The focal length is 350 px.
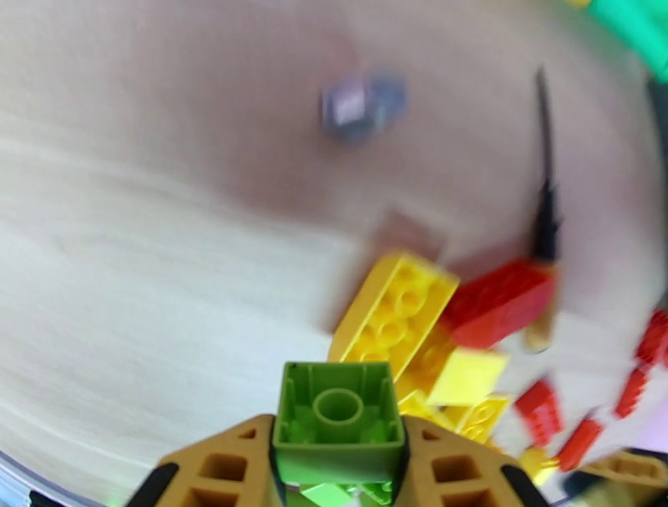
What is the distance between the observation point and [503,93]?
147 millimetres

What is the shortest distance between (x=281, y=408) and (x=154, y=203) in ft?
0.333

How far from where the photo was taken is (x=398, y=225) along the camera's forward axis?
15.8 centimetres

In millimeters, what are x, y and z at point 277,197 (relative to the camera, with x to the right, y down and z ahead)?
(-24, -26, 143)

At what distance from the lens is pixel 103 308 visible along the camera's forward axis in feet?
0.461

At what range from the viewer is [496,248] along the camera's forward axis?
0.567ft

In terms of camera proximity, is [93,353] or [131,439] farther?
[131,439]

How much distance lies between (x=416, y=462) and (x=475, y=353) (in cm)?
9.6

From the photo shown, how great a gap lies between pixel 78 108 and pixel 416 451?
17.9 centimetres

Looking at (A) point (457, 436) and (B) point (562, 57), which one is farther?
(B) point (562, 57)

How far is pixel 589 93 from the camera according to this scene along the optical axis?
0.156 meters

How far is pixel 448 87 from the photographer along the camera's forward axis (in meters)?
0.141

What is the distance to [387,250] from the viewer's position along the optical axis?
16.0 centimetres

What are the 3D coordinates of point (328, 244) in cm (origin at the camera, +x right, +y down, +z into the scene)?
(-0.3, -0.7, 15.4)

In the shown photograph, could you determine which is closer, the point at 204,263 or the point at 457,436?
the point at 457,436

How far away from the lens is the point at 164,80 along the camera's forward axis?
0.384 feet

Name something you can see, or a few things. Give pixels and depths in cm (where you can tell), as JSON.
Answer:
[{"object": "red brick", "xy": [499, 303], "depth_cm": 15.0}, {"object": "yellow brick", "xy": [393, 309], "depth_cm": 14.6}, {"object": "lime green lego", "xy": [339, 414]}]

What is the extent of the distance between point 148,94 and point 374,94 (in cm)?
9.5
